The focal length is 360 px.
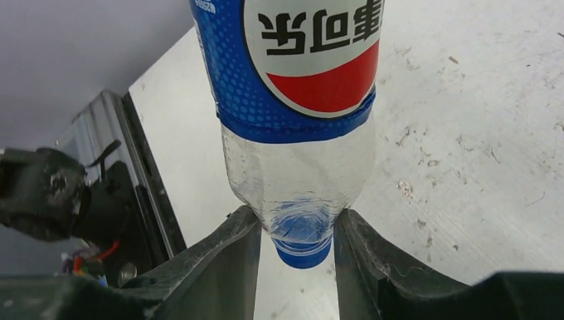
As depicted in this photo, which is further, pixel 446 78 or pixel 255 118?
pixel 446 78

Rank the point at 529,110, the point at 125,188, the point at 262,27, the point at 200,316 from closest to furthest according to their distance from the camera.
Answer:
the point at 200,316 < the point at 262,27 < the point at 529,110 < the point at 125,188

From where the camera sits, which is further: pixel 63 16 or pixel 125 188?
pixel 63 16

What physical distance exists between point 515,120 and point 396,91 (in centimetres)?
11.4

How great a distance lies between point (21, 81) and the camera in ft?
1.96

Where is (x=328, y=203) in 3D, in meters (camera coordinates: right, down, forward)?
(0.017, 0.015, 0.128)

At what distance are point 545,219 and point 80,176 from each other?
17.51 inches

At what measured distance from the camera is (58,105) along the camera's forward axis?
64.5cm

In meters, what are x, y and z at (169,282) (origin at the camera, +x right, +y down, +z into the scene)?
(-0.023, 0.025, 0.073)

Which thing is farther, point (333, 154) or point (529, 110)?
point (529, 110)

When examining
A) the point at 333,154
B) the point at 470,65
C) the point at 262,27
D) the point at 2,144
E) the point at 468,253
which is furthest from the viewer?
the point at 2,144

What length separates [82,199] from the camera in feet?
1.36

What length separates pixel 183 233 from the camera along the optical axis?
42.5 centimetres

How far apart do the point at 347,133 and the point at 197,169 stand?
14.72 inches

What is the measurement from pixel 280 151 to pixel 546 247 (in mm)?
242

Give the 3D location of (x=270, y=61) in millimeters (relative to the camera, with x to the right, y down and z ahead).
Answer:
(-3, -24, 89)

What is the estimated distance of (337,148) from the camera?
11.1 cm

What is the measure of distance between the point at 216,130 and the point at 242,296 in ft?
1.27

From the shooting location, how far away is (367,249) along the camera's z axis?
0.10 metres

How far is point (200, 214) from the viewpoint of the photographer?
425 mm

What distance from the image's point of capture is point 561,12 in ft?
1.02

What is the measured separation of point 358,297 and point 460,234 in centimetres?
22.7

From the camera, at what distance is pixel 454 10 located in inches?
14.56
